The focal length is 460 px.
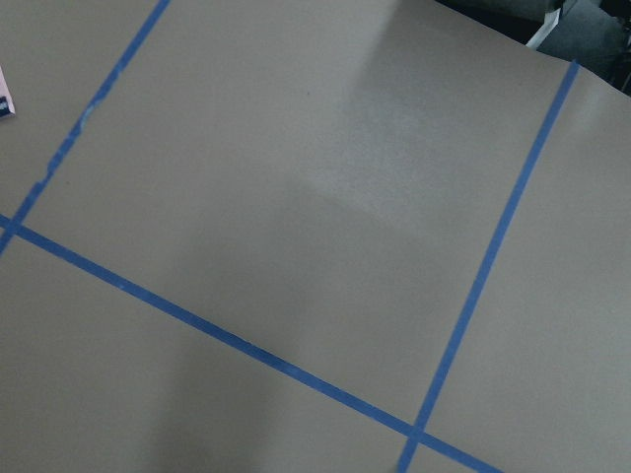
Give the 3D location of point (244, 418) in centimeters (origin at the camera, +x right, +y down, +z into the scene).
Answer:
(-6.2, 15.7, 39.1)

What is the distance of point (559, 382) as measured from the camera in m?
0.416

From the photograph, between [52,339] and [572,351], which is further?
[572,351]

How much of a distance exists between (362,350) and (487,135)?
9.73 inches

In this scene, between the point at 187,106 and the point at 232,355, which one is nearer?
the point at 232,355

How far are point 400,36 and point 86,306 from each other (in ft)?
1.318

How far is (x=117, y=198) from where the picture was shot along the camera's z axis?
42.0cm

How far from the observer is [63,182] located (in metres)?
0.420

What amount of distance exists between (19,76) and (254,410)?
0.385m

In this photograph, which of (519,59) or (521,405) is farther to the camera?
(519,59)

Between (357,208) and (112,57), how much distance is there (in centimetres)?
28.1

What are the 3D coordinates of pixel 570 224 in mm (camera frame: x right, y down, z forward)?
(248, -11, 446)

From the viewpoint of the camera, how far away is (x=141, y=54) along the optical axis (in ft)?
1.474

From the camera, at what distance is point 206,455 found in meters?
0.383

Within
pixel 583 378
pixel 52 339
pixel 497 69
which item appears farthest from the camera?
pixel 497 69

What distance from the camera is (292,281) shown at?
16.41 inches

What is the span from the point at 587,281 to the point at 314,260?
26.3cm

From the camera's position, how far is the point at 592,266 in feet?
1.442

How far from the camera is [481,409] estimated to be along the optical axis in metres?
0.406

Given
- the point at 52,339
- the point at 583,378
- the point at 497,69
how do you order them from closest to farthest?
the point at 52,339
the point at 583,378
the point at 497,69

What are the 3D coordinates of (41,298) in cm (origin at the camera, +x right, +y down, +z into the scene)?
(-24.1, 5.5, 39.9)

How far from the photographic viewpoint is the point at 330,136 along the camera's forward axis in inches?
17.60

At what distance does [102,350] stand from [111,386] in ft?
0.106
